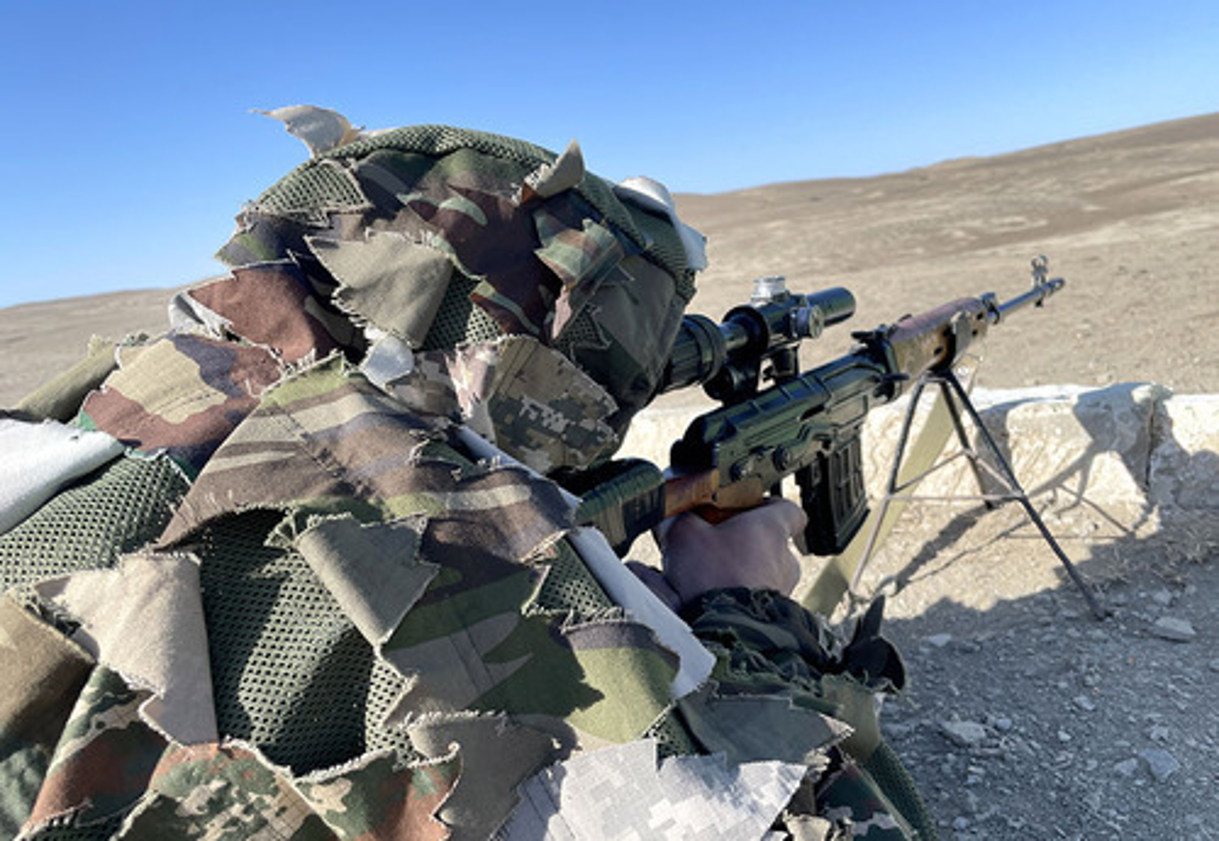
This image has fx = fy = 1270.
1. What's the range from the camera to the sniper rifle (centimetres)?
126.2
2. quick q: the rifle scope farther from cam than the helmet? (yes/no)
yes
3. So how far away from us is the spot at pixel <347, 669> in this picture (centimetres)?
70.3
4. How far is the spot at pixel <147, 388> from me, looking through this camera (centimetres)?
77.6
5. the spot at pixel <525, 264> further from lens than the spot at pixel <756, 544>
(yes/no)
no
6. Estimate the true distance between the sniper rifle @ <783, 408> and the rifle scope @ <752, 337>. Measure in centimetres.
8.8
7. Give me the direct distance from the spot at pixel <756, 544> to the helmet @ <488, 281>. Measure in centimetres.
42.7
